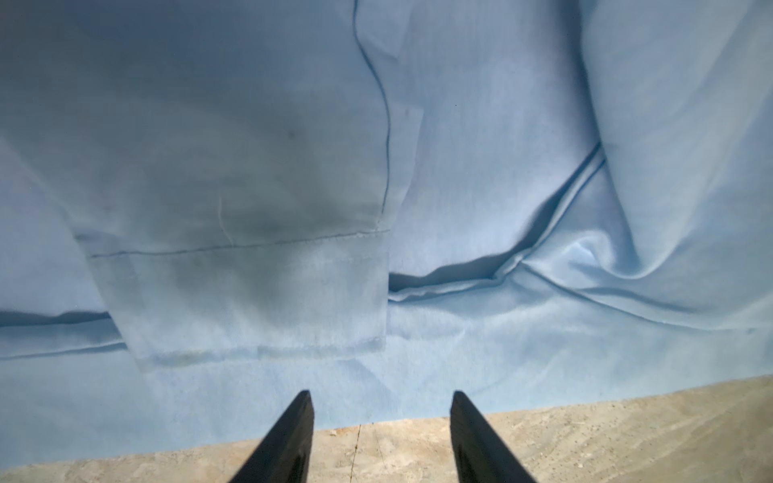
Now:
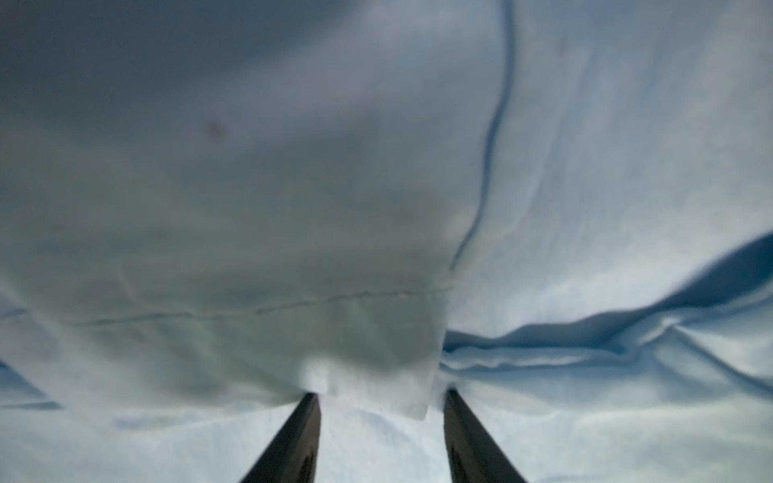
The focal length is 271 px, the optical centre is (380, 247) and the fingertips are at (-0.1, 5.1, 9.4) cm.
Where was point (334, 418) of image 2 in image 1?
[317, 361]
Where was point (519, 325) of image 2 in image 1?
[436, 267]
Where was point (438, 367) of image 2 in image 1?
[387, 301]
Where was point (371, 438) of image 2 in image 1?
[345, 375]
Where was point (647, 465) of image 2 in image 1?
[526, 360]
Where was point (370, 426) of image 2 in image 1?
[344, 365]
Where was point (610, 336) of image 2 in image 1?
[492, 273]
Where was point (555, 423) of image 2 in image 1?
[468, 337]
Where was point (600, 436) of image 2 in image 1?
[496, 344]
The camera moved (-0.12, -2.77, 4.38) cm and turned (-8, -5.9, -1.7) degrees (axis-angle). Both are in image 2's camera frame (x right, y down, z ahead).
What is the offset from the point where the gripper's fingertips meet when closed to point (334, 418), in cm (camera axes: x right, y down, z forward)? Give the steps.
In image 1: (317, 361)
Lens distortion: small
With the camera's turn undone = (317, 361) rotated by (8, 5.9, 1.7) degrees = (345, 316)
Parallax in y = 316 - 418 = -102 px
Pixels from centre = 316 - 247 = 69 px
Depth = (focal length * move down - pixels from centre * move ahead) / parallax = (271 * (-2.77) - 69 * 4.38) / (-102) = (-750.67 - 302.22) / (-102) = -1052.89 / (-102) = 10.3 cm
Right of the camera: about -1.7 cm
Down from the camera: about 6.1 cm
From the fingertips = (right, down, depth) - fingertips = (-1.7, 6.1, 10.3) - (-0.1, 5.1, 9.4) = (-1.6, 1.0, 0.9) cm
If I closed now, would that point be between the fingertips? maybe
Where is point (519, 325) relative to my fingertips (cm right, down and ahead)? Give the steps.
In image 1: (436, 267)
Lens distortion: small
With the camera's turn undone = (436, 267) rotated by (8, 5.9, 1.7) degrees = (466, 231)
Parallax in y = 231 - 325 = -94 px
Pixels from centre = 231 - 247 = -16 px
Depth = (focal length * move down - pixels from centre * move ahead) / parallax = (271 * (-2.77) - (-16) * 4.38) / (-94) = (-750.67 - (-70.08)) / (-94) = -680.59 / (-94) = 7.2 cm
Right of the camera: about 3.7 cm
Down from the camera: about 1.9 cm
From the fingertips = (right, down, depth) - fingertips = (3.7, 1.9, 7.2) - (-0.1, 5.1, 9.4) = (3.8, -3.2, -2.2) cm
If I closed now, would that point be between the fingertips? no
